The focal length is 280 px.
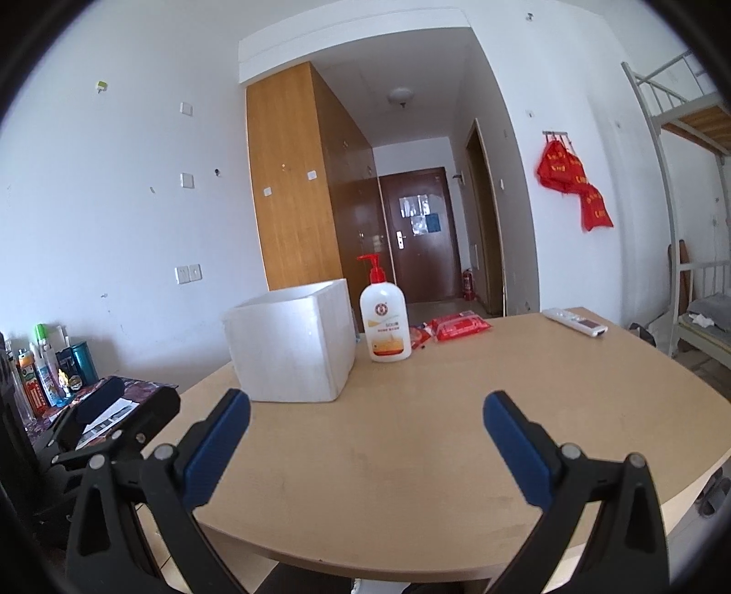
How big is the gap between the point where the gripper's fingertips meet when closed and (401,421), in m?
0.228

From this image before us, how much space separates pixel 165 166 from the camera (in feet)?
3.397

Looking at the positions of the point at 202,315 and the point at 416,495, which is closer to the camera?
the point at 416,495

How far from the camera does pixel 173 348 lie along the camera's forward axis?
43.25 inches

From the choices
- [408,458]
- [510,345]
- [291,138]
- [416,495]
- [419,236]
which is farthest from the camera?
[419,236]

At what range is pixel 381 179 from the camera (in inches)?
157.49

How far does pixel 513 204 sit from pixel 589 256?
664mm

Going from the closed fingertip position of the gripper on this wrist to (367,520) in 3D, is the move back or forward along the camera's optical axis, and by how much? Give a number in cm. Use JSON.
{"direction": "forward", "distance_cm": 5.9}

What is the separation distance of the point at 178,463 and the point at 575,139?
85.60 inches

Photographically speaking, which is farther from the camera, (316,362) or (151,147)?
(151,147)

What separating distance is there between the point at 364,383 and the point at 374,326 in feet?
0.351

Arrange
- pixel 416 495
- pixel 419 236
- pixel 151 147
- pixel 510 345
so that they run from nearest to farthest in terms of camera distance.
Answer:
pixel 416 495, pixel 510 345, pixel 151 147, pixel 419 236

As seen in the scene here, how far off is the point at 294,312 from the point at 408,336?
0.227 metres

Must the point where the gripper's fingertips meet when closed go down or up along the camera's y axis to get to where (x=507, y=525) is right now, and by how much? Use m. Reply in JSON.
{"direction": "down", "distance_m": 0.129}

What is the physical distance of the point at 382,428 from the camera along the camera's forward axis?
0.322 m

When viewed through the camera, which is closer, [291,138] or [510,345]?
[510,345]

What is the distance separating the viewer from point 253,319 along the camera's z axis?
39.1 centimetres

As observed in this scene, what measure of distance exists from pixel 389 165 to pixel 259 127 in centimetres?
265.9

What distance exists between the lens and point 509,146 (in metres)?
1.467

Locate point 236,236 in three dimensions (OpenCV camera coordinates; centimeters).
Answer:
(-85.0, -49.3, 164.9)

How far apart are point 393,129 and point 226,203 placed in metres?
2.764

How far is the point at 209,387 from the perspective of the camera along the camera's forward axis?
1.688ft

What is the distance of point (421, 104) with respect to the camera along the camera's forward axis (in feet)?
8.305

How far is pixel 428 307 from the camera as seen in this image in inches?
155.94

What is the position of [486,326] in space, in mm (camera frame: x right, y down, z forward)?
(260, 32, 567)

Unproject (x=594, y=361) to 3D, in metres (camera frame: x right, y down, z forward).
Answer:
(0.367, 0.081, 0.335)

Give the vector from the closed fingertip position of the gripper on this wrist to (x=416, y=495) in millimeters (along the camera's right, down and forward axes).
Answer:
(44, 127, 79)
